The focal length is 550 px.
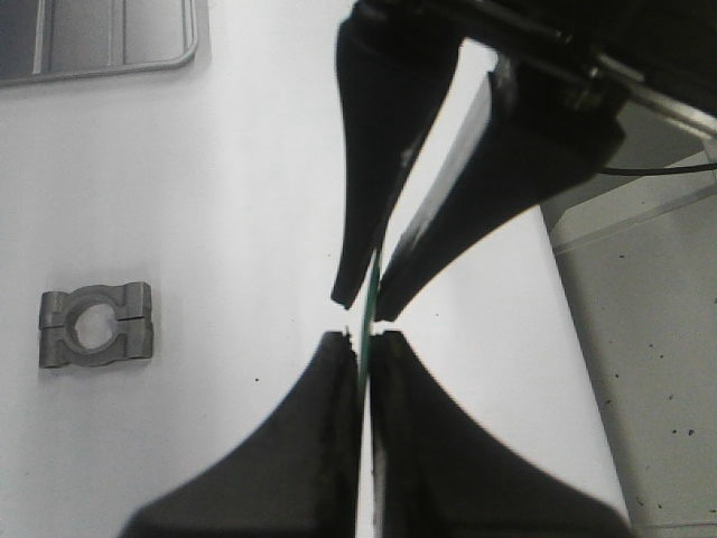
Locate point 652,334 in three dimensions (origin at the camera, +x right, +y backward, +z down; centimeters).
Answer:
(33.0, -62.3, 10.2)

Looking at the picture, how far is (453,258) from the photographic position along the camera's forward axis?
0.126 metres

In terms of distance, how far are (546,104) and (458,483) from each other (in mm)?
62

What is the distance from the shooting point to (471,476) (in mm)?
66

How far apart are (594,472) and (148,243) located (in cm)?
25.5

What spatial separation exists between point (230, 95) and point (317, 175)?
0.246ft

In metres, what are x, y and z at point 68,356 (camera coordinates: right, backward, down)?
(-0.142, -0.271, 0.055)

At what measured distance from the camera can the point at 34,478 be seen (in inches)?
10.31

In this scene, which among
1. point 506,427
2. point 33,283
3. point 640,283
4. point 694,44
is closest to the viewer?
point 694,44

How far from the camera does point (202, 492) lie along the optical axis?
61 millimetres

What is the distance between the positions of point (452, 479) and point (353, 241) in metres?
0.071

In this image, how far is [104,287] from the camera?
0.283 m

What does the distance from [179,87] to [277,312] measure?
15.1 cm

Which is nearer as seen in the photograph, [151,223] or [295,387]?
[295,387]

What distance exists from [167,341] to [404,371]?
8.39 inches

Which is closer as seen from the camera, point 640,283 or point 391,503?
point 391,503

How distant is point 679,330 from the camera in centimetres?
59.4

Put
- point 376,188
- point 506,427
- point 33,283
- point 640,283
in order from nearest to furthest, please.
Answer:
1. point 376,188
2. point 506,427
3. point 33,283
4. point 640,283

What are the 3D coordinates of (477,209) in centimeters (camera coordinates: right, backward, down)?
(2.4, -11.2, -0.7)

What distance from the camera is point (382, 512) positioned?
89 mm

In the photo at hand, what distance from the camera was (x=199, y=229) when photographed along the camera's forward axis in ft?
0.995

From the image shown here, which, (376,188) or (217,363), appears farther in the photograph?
(217,363)

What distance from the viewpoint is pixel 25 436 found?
268 mm
